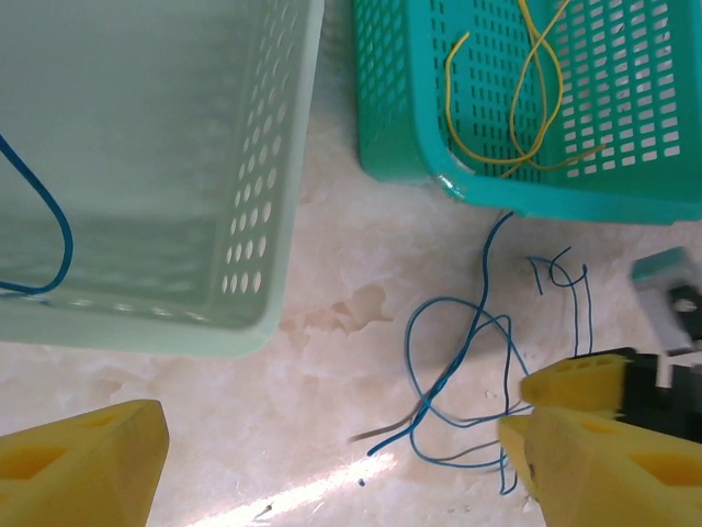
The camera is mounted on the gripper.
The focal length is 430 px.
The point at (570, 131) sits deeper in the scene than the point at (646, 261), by 6.1 inches.
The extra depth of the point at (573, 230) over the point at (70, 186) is 7.1 inches.
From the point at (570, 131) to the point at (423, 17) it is 9.4 inches.
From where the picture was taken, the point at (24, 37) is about 7.9 inches away.
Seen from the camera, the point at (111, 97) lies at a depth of 8.5 inches.
